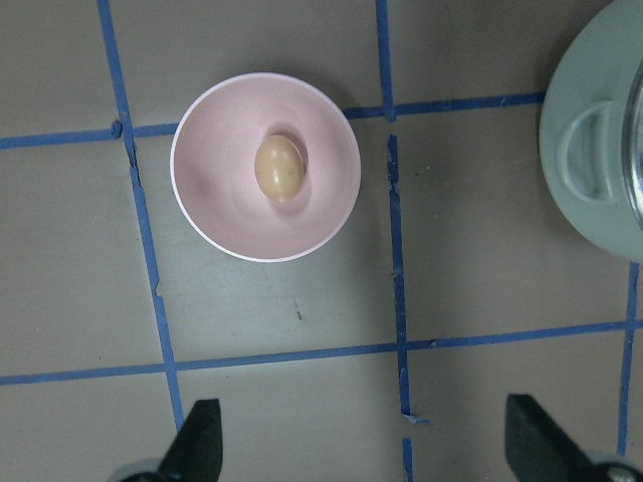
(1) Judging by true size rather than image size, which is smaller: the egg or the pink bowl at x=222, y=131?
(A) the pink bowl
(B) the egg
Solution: B
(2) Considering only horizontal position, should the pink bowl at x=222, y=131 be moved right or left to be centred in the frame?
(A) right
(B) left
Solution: A
